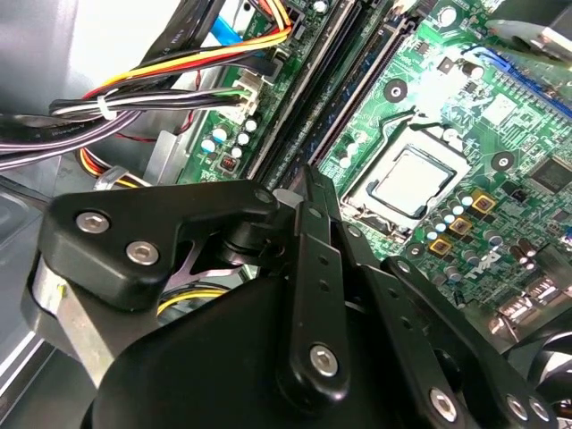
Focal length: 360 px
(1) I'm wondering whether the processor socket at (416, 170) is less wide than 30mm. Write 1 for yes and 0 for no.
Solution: 0
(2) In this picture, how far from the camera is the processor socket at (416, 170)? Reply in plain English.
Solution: Seen from the camera, the processor socket at (416, 170) lies at a depth of 0.198m.
